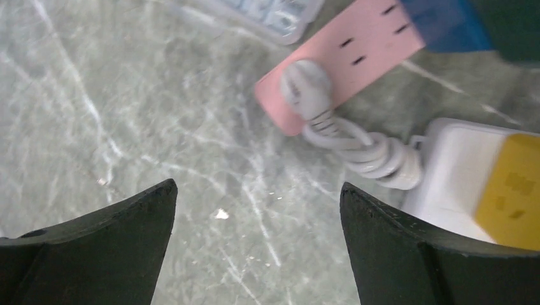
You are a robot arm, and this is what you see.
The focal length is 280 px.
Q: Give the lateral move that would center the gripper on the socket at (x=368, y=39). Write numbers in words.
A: Right six centimetres.
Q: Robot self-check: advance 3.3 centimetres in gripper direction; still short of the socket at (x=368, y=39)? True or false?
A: True.
